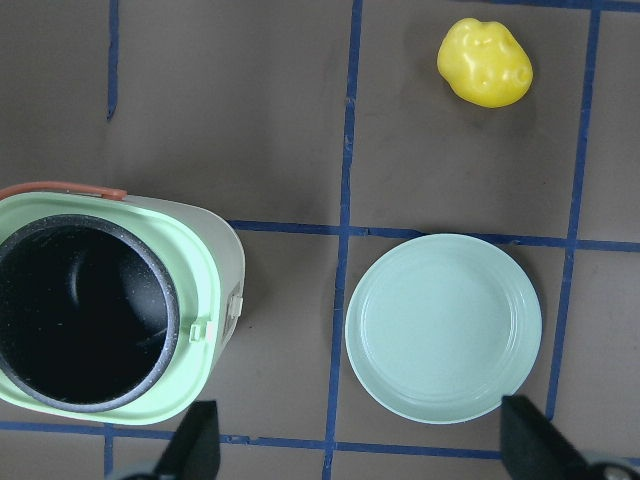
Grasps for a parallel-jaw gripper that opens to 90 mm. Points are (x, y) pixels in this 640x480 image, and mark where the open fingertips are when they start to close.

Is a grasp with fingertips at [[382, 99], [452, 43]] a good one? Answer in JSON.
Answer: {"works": false, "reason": "finger_hits_object"}

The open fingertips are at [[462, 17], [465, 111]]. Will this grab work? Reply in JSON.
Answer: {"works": true}

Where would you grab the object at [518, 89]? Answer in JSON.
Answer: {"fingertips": [[447, 102], [522, 45]]}

